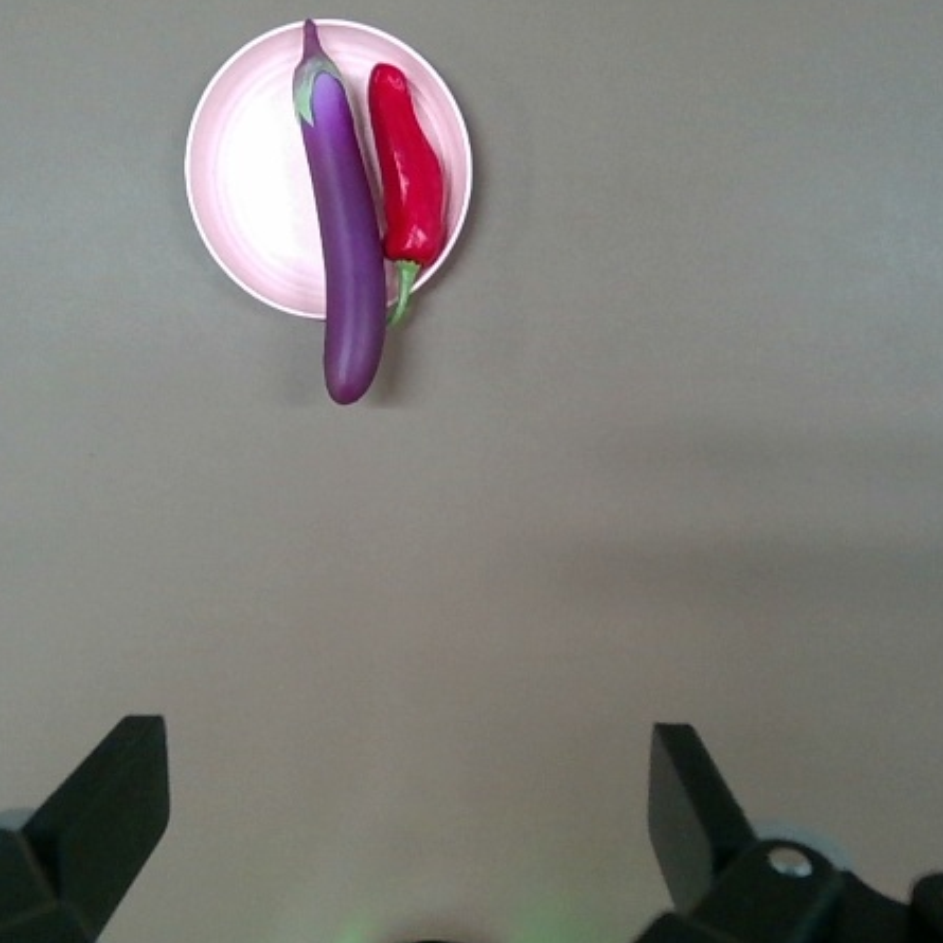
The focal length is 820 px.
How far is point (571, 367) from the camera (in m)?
0.603
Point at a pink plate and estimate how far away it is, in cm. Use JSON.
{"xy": [251, 196], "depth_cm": 58.7}
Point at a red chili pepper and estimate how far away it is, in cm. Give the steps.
Position in the image: (410, 166)
Edge pixels: (384, 194), (443, 188)
Size in the image = √((443 - 384)² + (194 - 188)²) = 59 px
Actual size ≈ 4.0 cm
Distance = focal length × actual size / size in the image = 820 × 4.0 / 59 = 55.6 cm
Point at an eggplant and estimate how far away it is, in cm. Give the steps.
Position in the image: (344, 206)
Edge pixels: (324, 54), (362, 393)
Size in the image = √((362 - 324)² + (393 - 54)²) = 341 px
Actual size ≈ 22.4 cm
Distance = focal length × actual size / size in the image = 820 × 22.4 / 341 = 53.9 cm
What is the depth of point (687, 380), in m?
0.601
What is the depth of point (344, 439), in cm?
61.7
